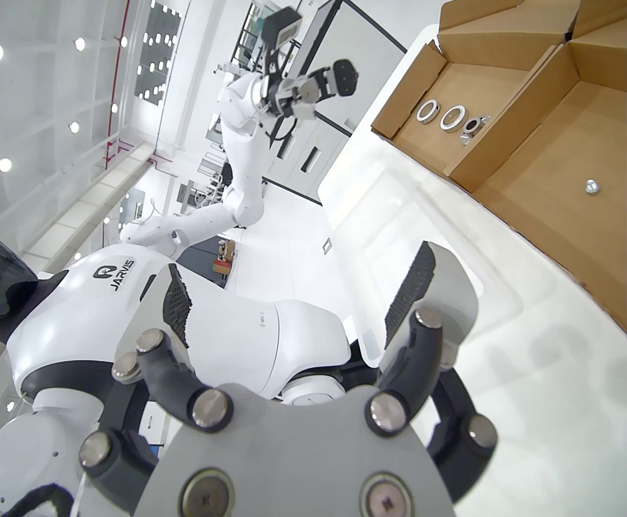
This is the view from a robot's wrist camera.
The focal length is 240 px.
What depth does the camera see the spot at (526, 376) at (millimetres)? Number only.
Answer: 242
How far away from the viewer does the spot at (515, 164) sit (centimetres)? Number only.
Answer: 31.8
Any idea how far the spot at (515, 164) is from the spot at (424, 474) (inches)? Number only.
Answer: 17.1
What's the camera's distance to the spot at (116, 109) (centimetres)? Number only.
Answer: 500.4
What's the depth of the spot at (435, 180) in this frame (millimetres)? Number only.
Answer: 444
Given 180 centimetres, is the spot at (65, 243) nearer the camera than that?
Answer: No
